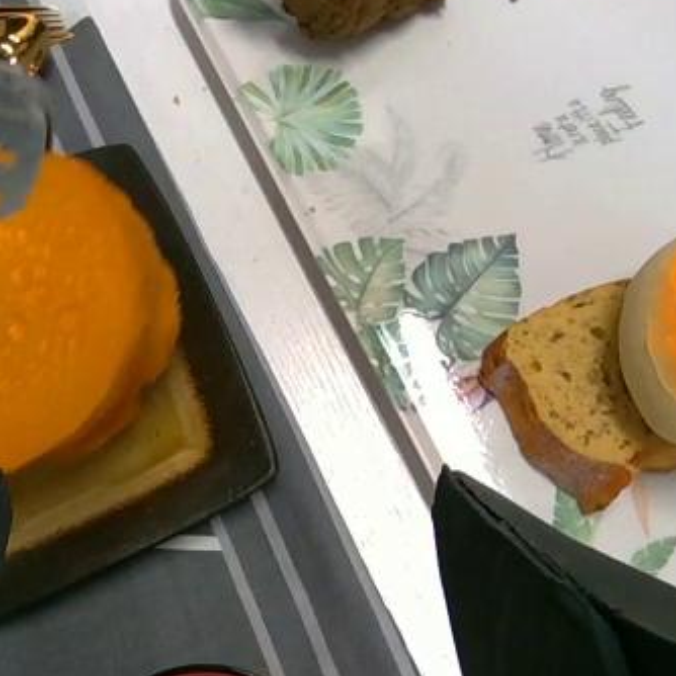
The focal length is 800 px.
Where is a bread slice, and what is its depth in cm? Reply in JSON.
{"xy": [551, 369], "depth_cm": 33.9}
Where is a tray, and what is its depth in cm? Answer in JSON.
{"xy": [632, 75], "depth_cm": 40.9}
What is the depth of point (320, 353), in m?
0.379
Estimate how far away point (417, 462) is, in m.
0.357
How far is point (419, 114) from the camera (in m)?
0.411
